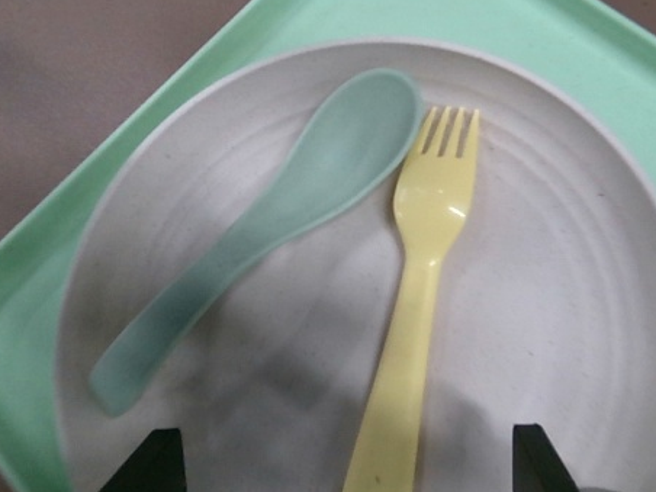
- so is the plate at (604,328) left of the tool tip or what
- no
- Determine if the end effector, advanced 2 cm along its pointing direction, would still be short of the spoon.
- yes
- Need the left-right offset of the fork wrt the fingertips.
- right by 1.9 cm
- Is the spoon leftward or rightward of the gripper?
- left
